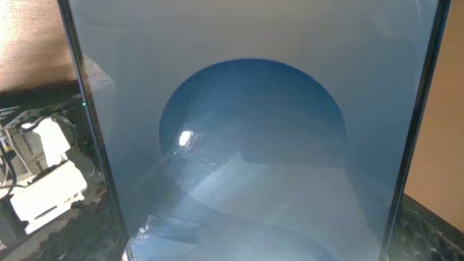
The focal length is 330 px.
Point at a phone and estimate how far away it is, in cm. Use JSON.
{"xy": [255, 15], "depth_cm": 6.7}
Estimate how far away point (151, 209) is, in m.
0.087
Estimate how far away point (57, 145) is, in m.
0.523
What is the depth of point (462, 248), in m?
0.063
